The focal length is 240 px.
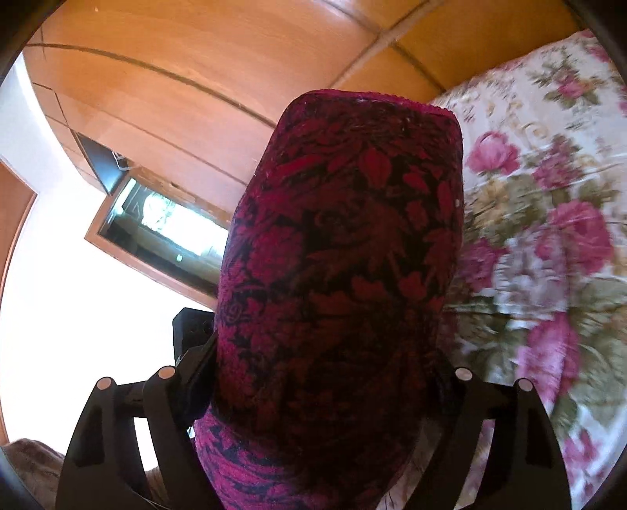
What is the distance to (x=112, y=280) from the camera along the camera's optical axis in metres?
1.564

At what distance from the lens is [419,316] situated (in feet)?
0.250

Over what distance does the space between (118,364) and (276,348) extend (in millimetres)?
2084

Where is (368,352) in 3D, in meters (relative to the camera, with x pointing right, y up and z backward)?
(0.018, -0.029, -0.073)

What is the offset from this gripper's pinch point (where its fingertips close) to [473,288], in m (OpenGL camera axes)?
(0.112, 0.018, -0.015)

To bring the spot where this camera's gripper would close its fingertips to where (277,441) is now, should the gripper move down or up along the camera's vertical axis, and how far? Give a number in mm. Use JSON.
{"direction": "down", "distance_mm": 28}

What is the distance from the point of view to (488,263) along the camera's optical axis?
139 millimetres

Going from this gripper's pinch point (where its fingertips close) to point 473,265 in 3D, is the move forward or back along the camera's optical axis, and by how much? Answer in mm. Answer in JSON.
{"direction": "forward", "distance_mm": 22}

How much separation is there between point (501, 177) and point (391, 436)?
7.98 inches

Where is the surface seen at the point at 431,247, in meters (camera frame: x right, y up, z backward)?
(0.042, 0.005, -0.078)

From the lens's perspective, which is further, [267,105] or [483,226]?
[267,105]

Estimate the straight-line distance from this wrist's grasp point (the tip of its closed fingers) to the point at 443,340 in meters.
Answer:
0.096

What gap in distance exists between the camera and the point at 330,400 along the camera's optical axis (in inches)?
2.78

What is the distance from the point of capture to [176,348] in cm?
24.9

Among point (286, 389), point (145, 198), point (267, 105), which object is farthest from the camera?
point (145, 198)

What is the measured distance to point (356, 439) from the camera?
0.068 m

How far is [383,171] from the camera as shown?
0.082 metres

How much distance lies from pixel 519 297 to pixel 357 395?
0.393 ft

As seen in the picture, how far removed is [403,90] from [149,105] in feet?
2.697

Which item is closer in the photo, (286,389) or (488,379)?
(286,389)

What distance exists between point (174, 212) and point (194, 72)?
10.128 feet

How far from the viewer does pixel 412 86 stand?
350mm

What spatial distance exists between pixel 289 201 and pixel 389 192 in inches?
1.42

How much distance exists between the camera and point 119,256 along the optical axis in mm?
1704

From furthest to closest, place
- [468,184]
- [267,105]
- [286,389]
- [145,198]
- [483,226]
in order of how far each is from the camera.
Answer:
[145,198]
[267,105]
[468,184]
[483,226]
[286,389]

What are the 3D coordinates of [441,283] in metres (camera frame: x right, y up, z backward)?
(0.047, -0.008, -0.079)

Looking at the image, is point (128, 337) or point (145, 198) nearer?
point (128, 337)
